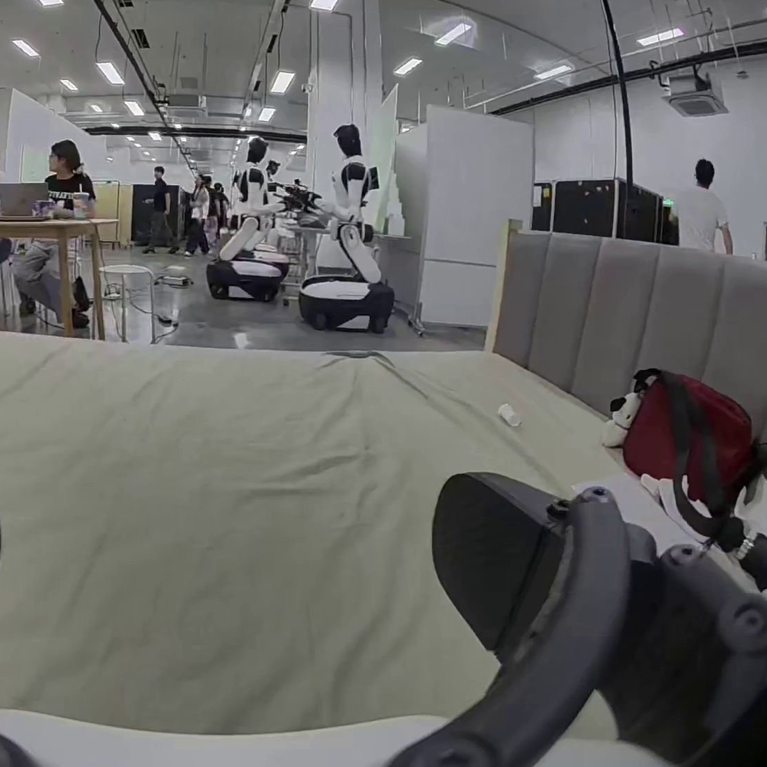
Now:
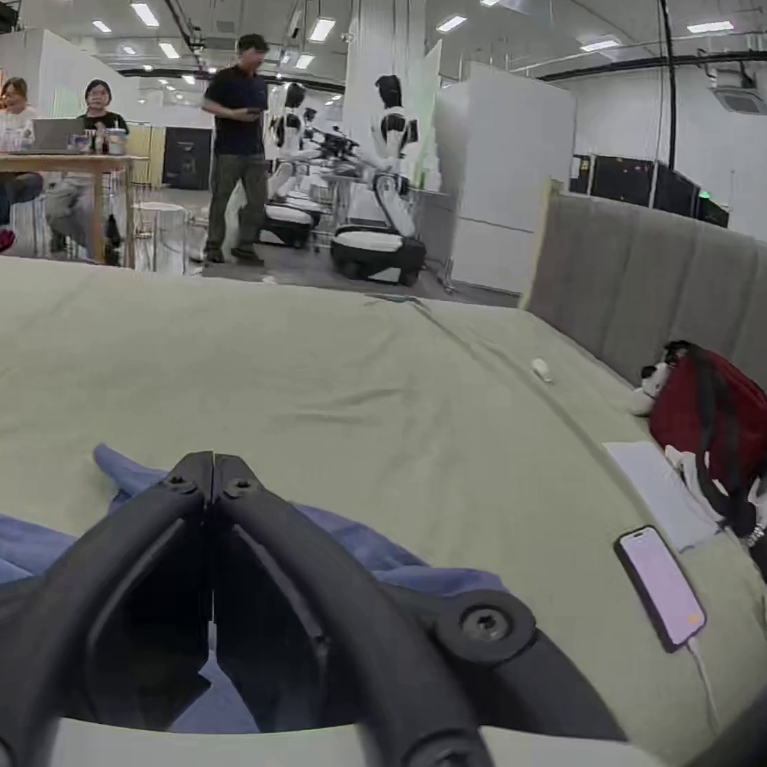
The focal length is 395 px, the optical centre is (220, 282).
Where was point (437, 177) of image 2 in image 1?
[401, 221]
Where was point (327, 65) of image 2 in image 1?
[289, 116]
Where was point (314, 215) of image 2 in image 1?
[282, 267]
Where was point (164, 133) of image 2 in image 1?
[132, 190]
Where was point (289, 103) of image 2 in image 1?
[252, 158]
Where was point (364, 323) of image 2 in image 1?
[326, 385]
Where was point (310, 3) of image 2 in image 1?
[270, 55]
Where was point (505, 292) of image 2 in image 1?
[475, 328]
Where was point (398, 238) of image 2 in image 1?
[365, 286]
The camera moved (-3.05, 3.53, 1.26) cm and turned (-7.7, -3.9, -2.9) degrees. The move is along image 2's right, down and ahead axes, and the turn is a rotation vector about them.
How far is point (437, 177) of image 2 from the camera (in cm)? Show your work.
Same point in image 1: (401, 221)
Lens distortion: too large to triangulate
Estimated depth ≈ 298.2 cm
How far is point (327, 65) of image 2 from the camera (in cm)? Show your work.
Same point in image 1: (289, 116)
Lens distortion: too large to triangulate
Estimated depth ≈ 741.8 cm
